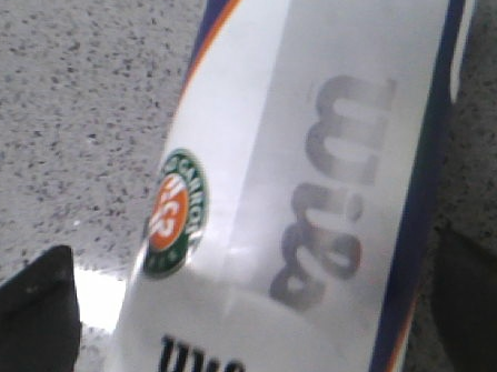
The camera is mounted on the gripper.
Question: Give the horizontal offset in the image from the fingertips to the can at column 269, row 300. Answer in a sentence.
Answer: Centering the tool tip on the can at column 269, row 300 calls for a sideways translation of 0.2 cm right.

Question: Camera-to-can at column 269, row 300 range? Answer in a sentence.
Answer: Looking through the camera, the can at column 269, row 300 is about 11.2 cm away.

Question: I'm the arm. In my wrist camera, how far is the can at column 269, row 300 above or below where I'm pointing? Answer in a sentence.
Answer: Relative to where the jaws point in the wrist view, the can at column 269, row 300 is 0.1 cm down.

